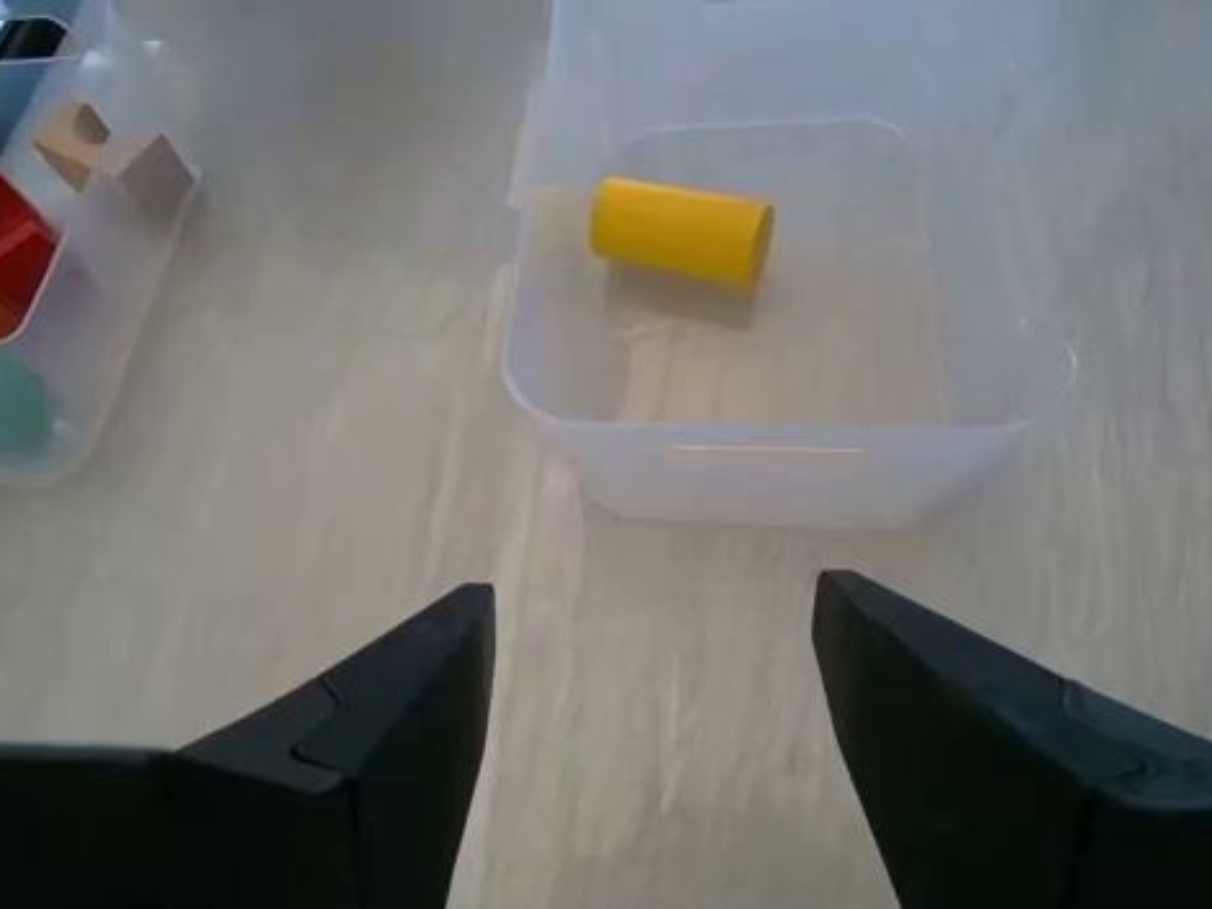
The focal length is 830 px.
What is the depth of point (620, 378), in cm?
30.2
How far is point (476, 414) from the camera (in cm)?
30.7
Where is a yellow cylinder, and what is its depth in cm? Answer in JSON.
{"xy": [692, 232], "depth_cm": 29.0}
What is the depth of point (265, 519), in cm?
30.5
